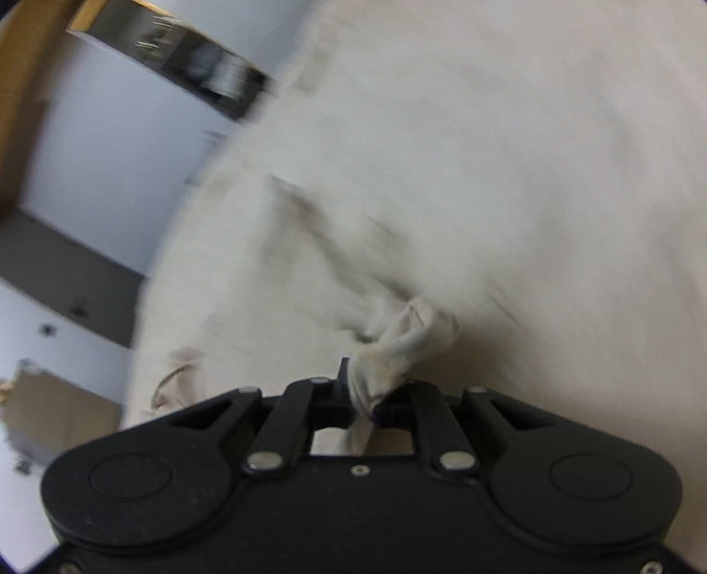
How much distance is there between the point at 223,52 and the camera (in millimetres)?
1449

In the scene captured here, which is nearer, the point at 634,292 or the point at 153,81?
the point at 634,292

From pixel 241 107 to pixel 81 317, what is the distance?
1.837 meters

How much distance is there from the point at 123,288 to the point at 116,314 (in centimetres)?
25.3

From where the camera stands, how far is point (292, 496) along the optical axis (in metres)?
0.048

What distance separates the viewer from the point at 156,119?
5.144ft

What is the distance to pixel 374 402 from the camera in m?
0.097

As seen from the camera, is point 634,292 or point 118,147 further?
point 118,147

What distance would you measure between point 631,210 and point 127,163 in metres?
2.499

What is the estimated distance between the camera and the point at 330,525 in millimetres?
42

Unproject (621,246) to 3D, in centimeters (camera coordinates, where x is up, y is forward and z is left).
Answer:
(2.4, 11.8, -12.2)

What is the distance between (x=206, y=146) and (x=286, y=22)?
37.57 inches

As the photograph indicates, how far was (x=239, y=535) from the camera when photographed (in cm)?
3.8

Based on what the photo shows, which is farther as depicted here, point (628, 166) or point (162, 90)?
point (162, 90)

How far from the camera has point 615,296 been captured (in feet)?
0.376

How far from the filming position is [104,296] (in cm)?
193.7

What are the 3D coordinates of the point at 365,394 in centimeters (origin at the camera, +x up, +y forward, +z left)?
(-3.0, 9.7, -0.1)

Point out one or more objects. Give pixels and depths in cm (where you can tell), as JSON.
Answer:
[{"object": "dark shelf", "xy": [199, 66], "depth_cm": 147.6}, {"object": "blanket", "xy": [530, 155]}]
